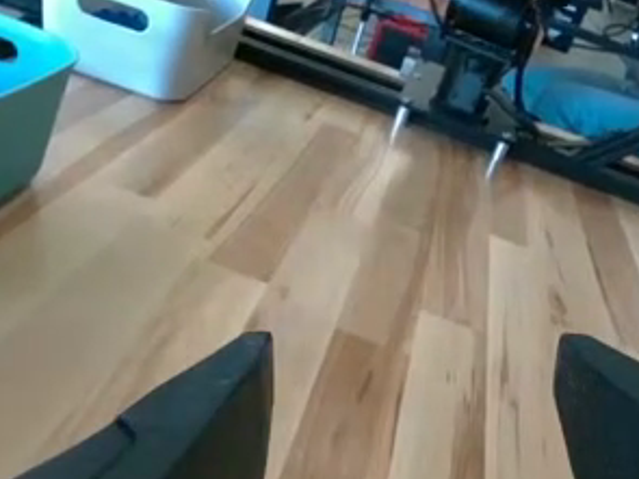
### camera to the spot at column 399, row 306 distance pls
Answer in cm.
41.2 centimetres

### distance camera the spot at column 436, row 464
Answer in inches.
12.1 inches

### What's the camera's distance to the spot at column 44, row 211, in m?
0.398 metres

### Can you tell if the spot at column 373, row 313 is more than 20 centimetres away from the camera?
yes

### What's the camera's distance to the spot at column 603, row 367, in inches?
3.5 inches

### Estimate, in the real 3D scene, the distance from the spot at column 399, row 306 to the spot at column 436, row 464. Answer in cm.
12.1 centimetres

